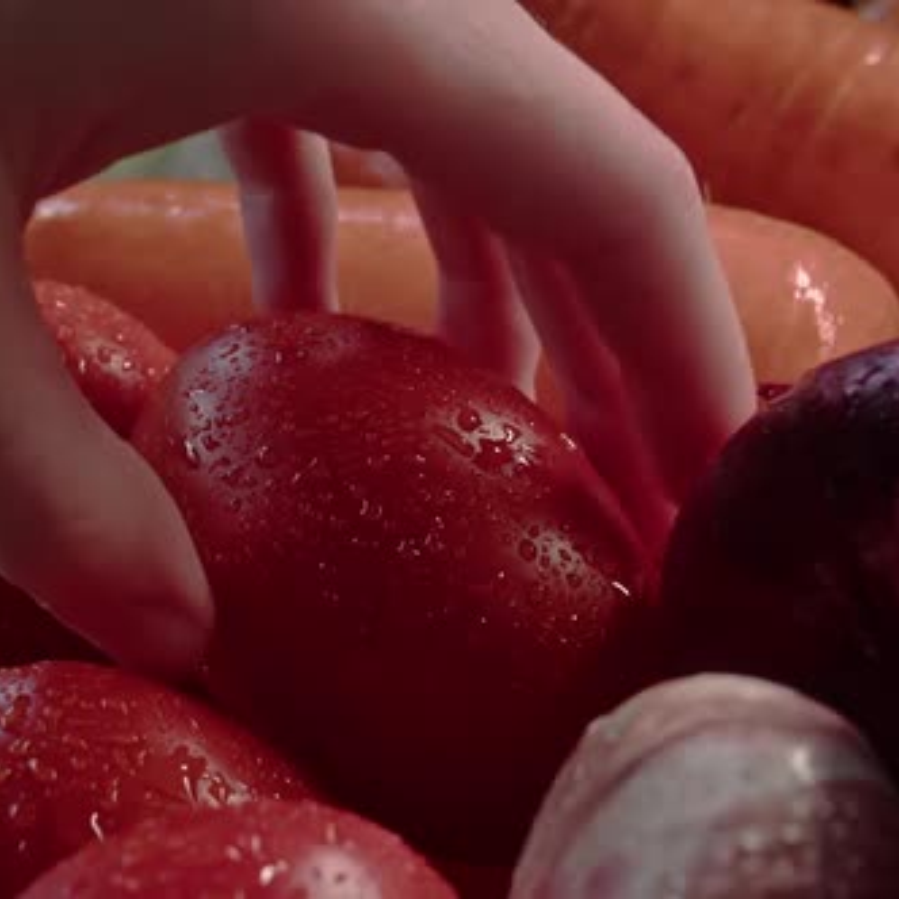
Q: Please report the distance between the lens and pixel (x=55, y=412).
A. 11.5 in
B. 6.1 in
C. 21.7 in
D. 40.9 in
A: A. 11.5 in
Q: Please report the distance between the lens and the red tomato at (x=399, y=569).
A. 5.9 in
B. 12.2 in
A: B. 12.2 in
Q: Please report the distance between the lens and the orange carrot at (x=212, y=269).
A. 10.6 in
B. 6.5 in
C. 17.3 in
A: C. 17.3 in
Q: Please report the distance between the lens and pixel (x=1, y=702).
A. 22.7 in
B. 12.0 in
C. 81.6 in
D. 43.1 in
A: B. 12.0 in
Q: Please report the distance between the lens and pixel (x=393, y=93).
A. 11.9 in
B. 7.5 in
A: A. 11.9 in
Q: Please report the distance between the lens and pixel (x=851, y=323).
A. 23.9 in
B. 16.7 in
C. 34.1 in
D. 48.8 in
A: B. 16.7 in
